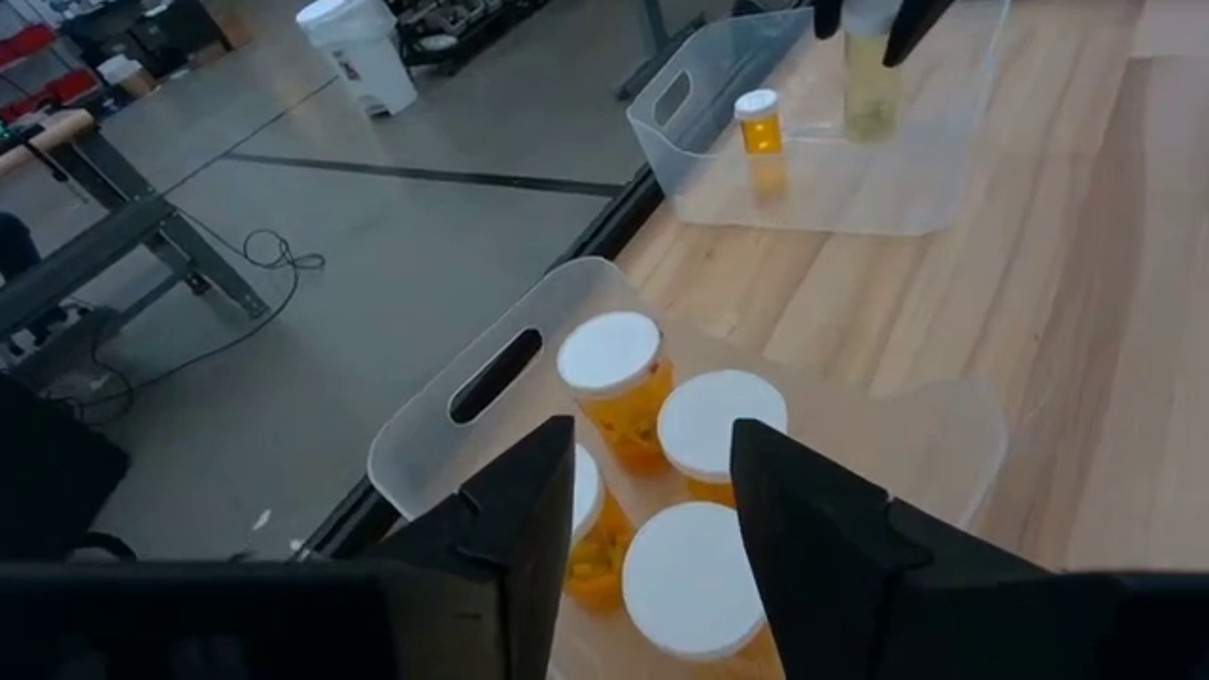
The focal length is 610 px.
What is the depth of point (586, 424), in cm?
33.2
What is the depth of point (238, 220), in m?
3.233
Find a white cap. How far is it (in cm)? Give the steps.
Pixel: (720, 397)
Endpoints: (671, 461), (763, 381)
Size in pixels = sqrt((763 - 671)^2 + (461 - 381)^2) = 122 px
Actual size ≈ 4.6 cm
Distance = focal length * actual size / size in pixels = 610 * 4.6 / 122 = 23.0 cm
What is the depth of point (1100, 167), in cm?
33.6
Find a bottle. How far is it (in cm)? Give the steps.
Pixel: (875, 82)
Endpoints: (847, 71), (900, 71)
Size in pixels = 900 - 847 = 53 px
Actual size ≈ 2.0 cm
Distance = focal length * actual size / size in pixels = 610 * 2.0 / 53 = 23.0 cm
